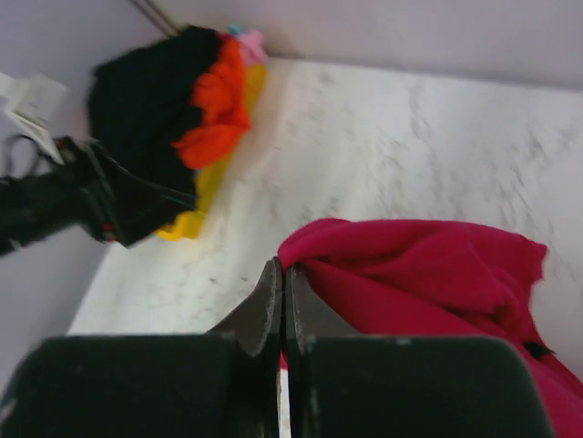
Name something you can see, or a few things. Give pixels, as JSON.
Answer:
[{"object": "red shirt", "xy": [428, 275]}]

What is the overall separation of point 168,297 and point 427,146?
1.613ft

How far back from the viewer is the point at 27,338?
72.0 centimetres

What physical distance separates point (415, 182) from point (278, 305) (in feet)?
1.430

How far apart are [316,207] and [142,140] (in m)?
0.290

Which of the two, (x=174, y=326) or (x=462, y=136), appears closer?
(x=462, y=136)

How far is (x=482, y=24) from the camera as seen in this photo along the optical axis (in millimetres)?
406

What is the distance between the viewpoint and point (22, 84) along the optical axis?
0.939 feet

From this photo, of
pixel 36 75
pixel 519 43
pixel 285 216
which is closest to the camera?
pixel 36 75

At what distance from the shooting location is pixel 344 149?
0.555 m

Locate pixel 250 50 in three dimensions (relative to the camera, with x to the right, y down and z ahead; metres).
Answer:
(-0.064, -0.275, 0.578)

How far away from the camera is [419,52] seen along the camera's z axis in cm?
49.6

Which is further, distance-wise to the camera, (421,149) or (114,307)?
(114,307)

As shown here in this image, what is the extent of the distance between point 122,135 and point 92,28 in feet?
0.795

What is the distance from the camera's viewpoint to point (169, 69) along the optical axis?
57.0cm

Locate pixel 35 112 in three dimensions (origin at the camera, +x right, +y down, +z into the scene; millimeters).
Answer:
(-211, -89, 292)

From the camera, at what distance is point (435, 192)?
0.473 meters

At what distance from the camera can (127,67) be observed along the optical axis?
1.980 ft
